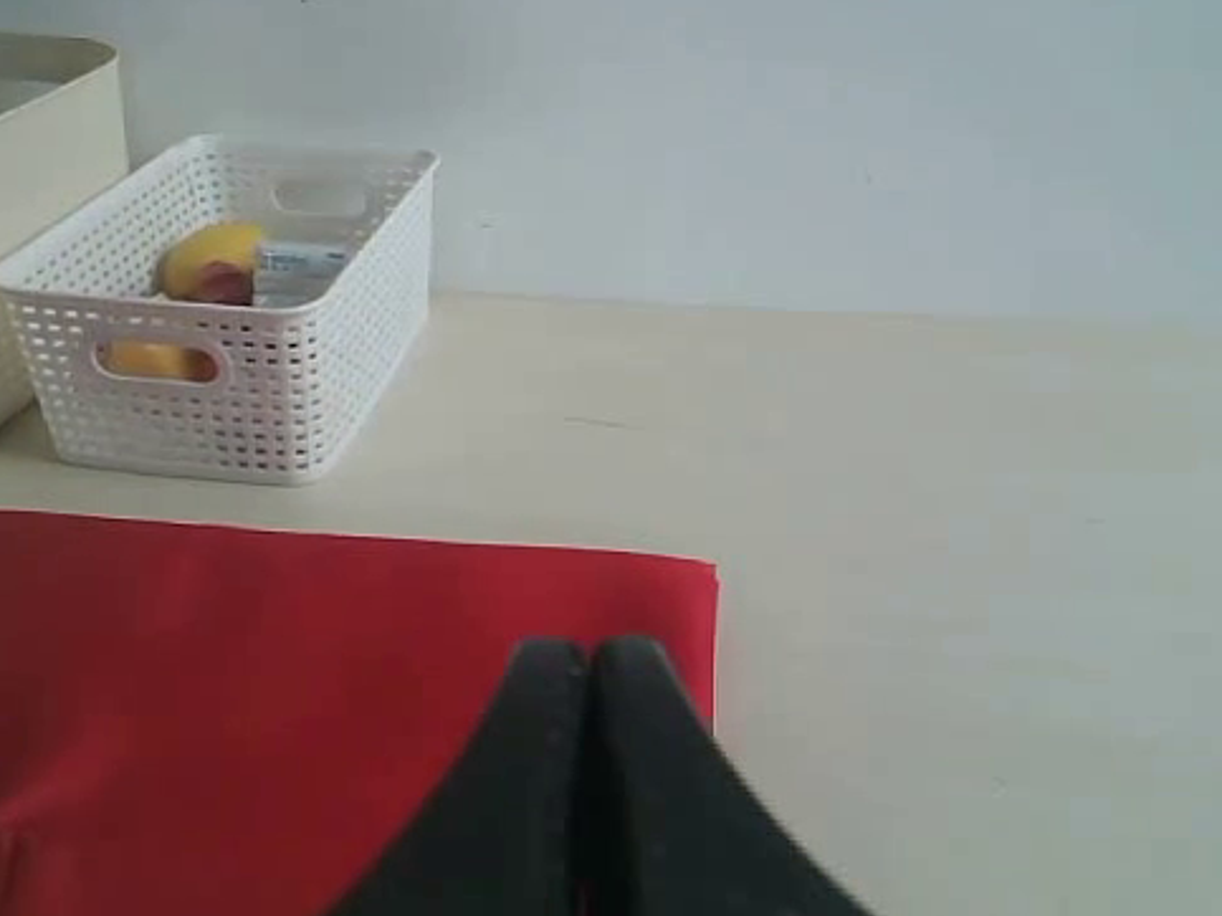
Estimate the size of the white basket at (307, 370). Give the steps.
Actual size ≈ 20.8 cm
Edge pixels: (2, 292), (421, 323)
Size in the image = sqrt((421 - 2)^2 + (323 - 292)^2) = 420 px
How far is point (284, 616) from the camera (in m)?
0.451
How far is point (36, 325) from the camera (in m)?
0.521
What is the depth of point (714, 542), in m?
0.513
